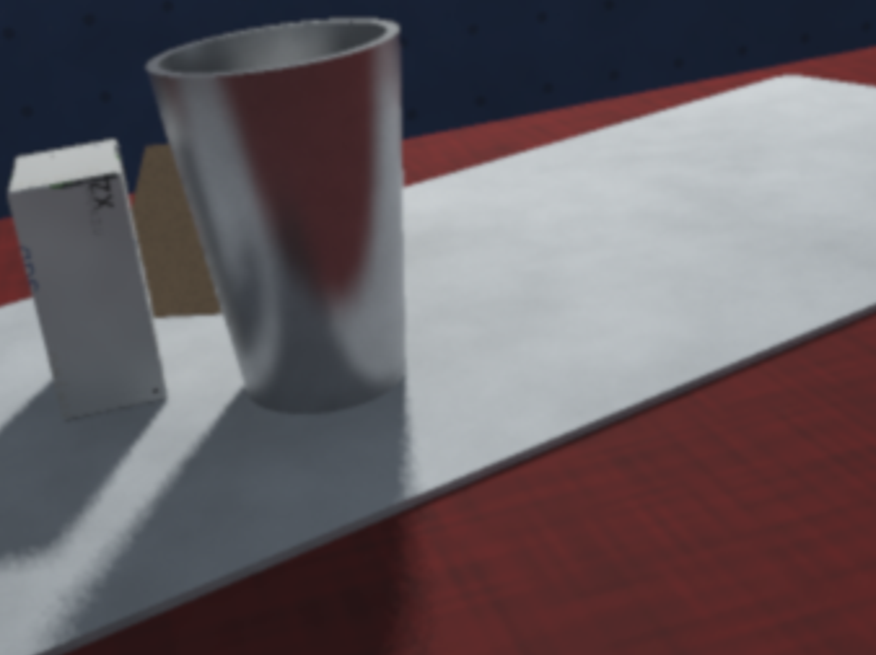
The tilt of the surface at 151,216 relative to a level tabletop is 35°.
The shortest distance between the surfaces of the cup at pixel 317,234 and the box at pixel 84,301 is 0.015 m.
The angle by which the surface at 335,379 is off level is 84°.
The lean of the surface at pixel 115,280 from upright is 0°.
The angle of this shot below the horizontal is 24°.
